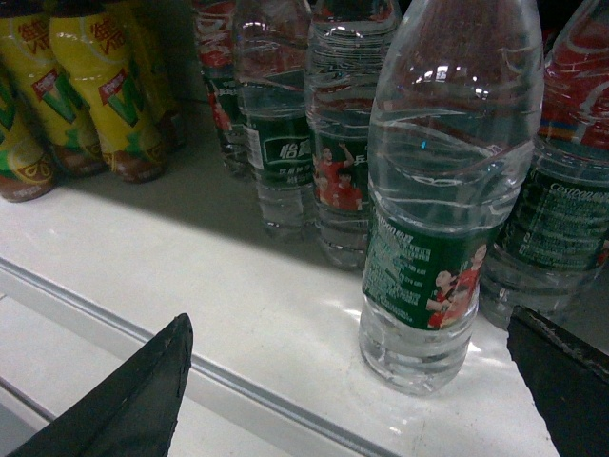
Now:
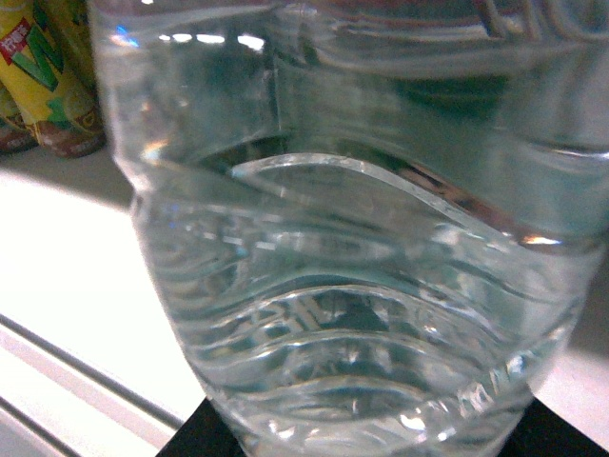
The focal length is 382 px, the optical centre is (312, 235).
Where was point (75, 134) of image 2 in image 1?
[144, 163]
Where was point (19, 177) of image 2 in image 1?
[91, 198]
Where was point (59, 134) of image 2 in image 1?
[131, 162]
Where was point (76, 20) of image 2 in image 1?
[153, 70]
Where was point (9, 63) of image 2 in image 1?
[104, 103]
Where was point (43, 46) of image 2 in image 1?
[132, 90]
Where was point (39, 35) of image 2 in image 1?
[131, 82]
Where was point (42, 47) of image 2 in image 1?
[131, 91]
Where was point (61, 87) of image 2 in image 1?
[139, 124]
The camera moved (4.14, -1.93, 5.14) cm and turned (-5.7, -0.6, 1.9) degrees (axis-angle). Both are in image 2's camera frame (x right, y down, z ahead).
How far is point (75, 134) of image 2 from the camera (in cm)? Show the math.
Match in image 1: (144, 163)
Lens distortion: small
Corrected for the turn = (144, 163) rotated by (5.7, 0.6, -1.9) degrees = (142, 129)
Disparity in x = 142 - 75 = 67 px
Pixels from centre = 142 - 312 = -170 px
Depth = (focal length * move right - pixels from centre * move ahead) / disparity = (382 * 4.14 - (-170) * 5.14) / 67 = (1581.48 - (-873.8)) / 67 = 2455.28 / 67 = 36.6 cm
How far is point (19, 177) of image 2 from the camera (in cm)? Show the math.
Match in image 1: (91, 198)
Lens distortion: small
Corrected for the turn = (91, 198) rotated by (5.7, 0.6, -1.9) degrees = (92, 167)
Disparity in x = 92 - 19 = 73 px
Pixels from centre = 92 - 312 = -220 px
Depth = (focal length * move right - pixels from centre * move ahead) / disparity = (382 * 4.14 - (-220) * 5.14) / 73 = (1581.48 - (-1130.8)) / 73 = 2712.28 / 73 = 37.2 cm
